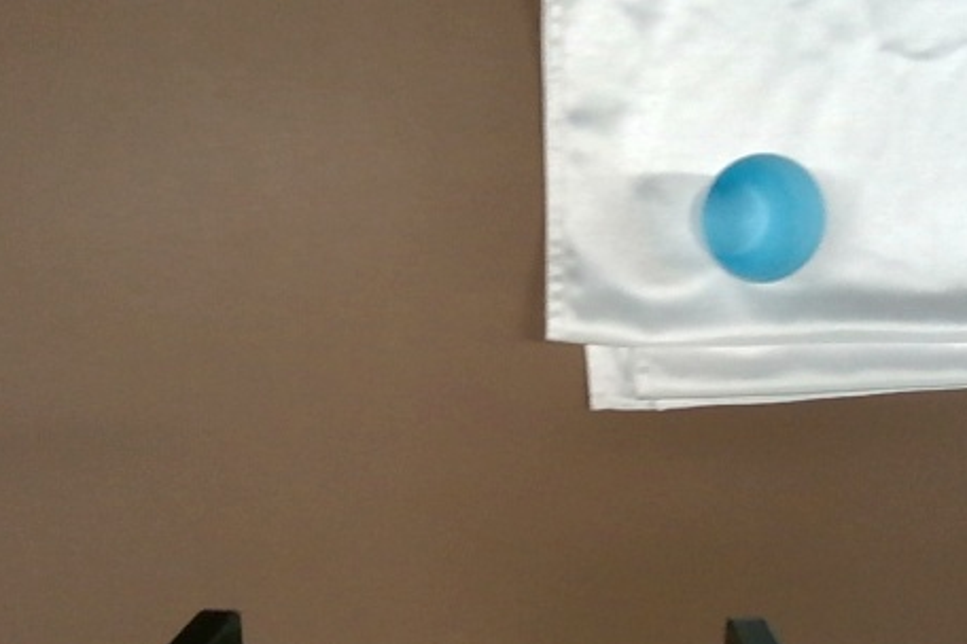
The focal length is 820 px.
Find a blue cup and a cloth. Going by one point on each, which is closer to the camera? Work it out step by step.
Blue cup: pixel (764, 219), depth ~ 47.2 cm
Cloth: pixel (961, 28), depth ~ 54.3 cm
Comparison: 47.2 < 54.3
Answer: blue cup
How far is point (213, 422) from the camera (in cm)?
57.9
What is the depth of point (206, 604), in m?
0.597
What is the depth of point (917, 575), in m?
0.603
